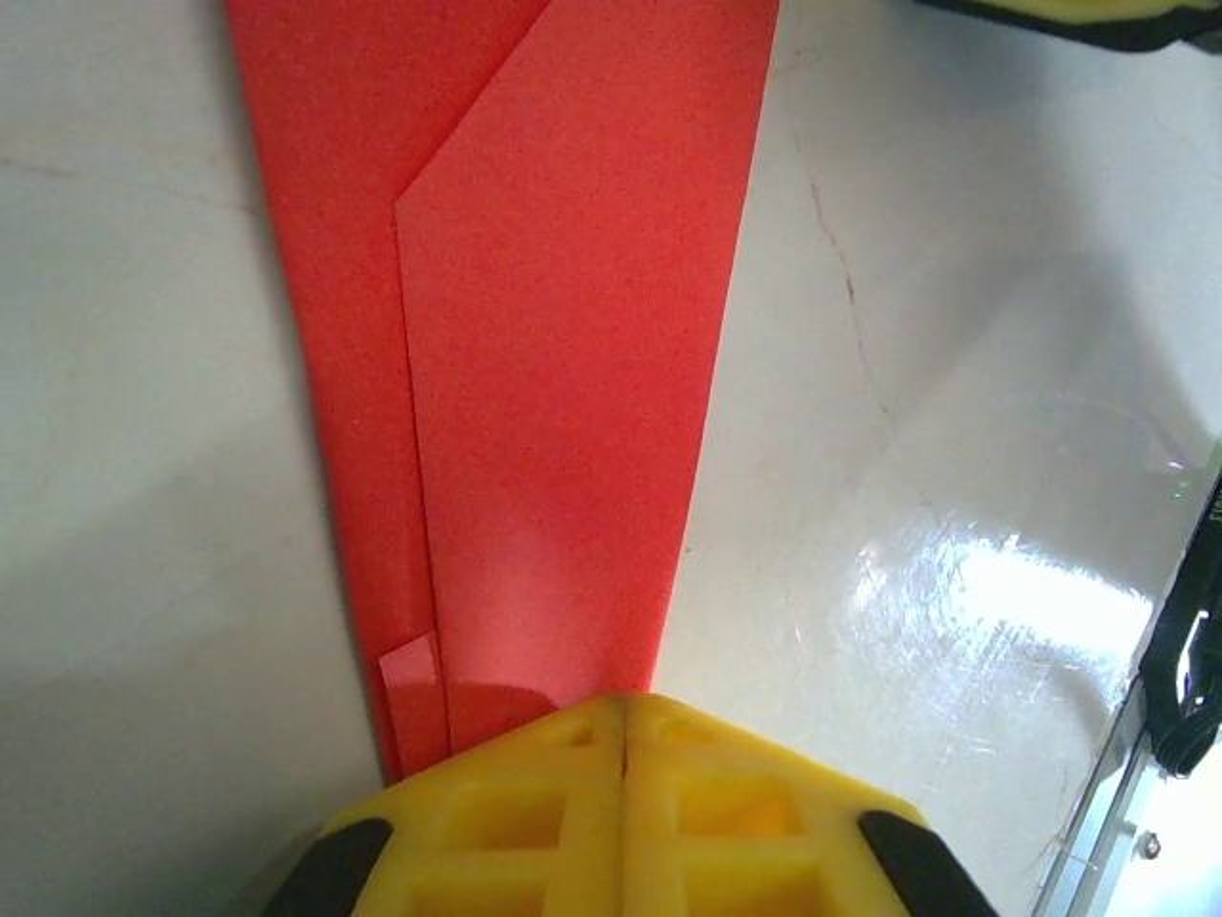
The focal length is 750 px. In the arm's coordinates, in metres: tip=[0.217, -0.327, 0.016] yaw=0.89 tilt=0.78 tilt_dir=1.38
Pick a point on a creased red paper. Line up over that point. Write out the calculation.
Creased red paper: at (554, 383)
Going straight down, the gripper lands at: (609, 729)
Error right in the image: about -0.009 m
Error up in the image: about 0.045 m
Image right, in the arm's axes = (cos(yaw), sin(yaw)) = (cos(0.89), sin(0.89)) = (0.629, 0.777)
Image up, in the arm's axes = (-sin(yaw), cos(yaw)) = (-0.777, 0.629)
Move = error right * image right + error up * image up = -0.009 * (0.629, 0.777) + 0.045 * (-0.777, 0.629) = (-0.041, 0.021) m
Goal = tip + move = (0.217, -0.327) + (-0.041, 0.021) = (0.176, -0.306) m
Distance to move = sqrt((-0.041)^2 + 0.021^2) = 0.046 m
Lined up to begin with (within 0.02 m)? 0.046 >= 0.02, so no
